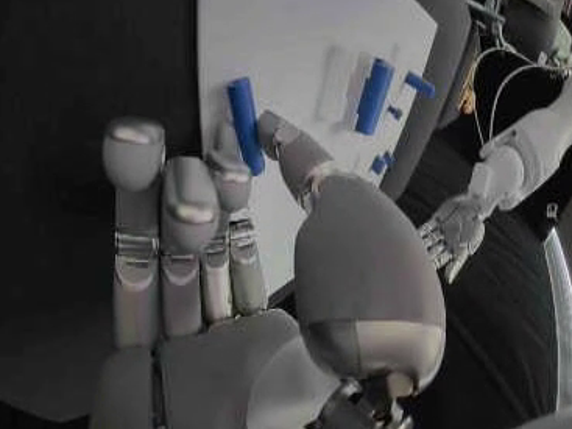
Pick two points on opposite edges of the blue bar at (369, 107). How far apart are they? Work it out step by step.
Physical size ≈ 5.9 cm
Edge pixels: (361, 131), (384, 63)
Size in the image = √((384 − 361)² + (131 − 63)²) = 72 px
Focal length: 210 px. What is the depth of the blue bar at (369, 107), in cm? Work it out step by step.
Depth = focal length × physical size / size in the image = 210 × 5.9 / 72 = 17.2 cm
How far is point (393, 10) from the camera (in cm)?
17.2
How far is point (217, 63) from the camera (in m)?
0.113
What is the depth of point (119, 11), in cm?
7.1
